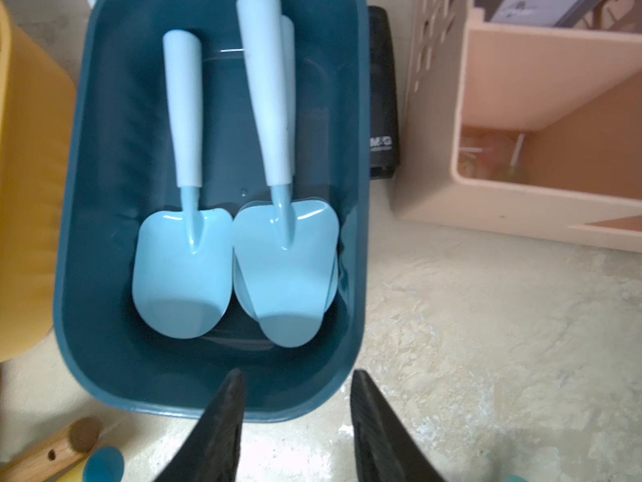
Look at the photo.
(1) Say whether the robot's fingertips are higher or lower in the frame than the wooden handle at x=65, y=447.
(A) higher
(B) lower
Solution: (A) higher
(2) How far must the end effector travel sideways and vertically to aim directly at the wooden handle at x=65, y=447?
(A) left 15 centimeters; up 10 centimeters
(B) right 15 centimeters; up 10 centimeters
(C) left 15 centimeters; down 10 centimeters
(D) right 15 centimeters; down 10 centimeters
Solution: (C) left 15 centimeters; down 10 centimeters
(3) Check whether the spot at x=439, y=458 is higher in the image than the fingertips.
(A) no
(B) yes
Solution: (A) no
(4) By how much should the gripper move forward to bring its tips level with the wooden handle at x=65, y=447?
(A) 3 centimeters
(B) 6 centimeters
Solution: (A) 3 centimeters
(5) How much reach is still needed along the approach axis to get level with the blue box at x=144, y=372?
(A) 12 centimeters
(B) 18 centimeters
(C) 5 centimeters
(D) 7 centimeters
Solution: (C) 5 centimeters
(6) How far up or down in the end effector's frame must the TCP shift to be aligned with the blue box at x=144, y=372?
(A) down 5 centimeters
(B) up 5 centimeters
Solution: (A) down 5 centimeters
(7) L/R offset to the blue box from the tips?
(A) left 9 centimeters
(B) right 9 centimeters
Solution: (A) left 9 centimeters
